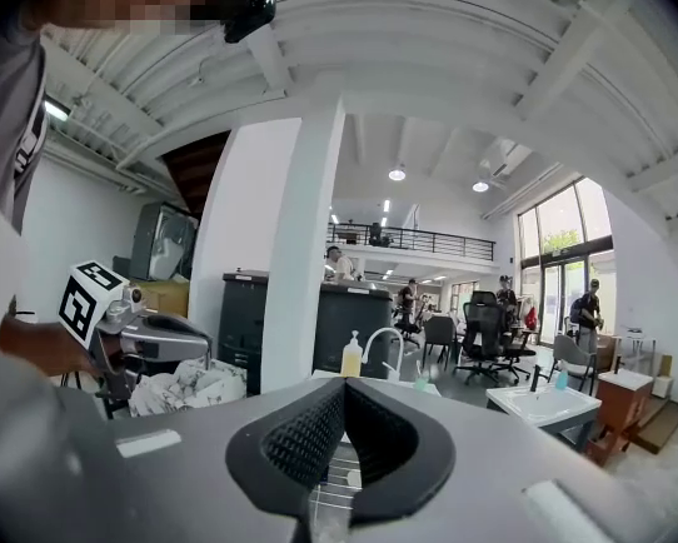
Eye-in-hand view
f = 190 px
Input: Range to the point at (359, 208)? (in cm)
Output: 646 cm
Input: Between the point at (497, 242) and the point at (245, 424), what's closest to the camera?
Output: The point at (245, 424)
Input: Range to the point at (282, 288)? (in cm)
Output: 92 cm
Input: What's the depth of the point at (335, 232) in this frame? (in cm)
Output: 661 cm
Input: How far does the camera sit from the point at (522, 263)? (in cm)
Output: 445 cm
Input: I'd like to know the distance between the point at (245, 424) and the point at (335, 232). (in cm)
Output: 672 cm
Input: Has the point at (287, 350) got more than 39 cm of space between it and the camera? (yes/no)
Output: Yes
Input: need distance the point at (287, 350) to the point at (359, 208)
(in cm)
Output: 624 cm
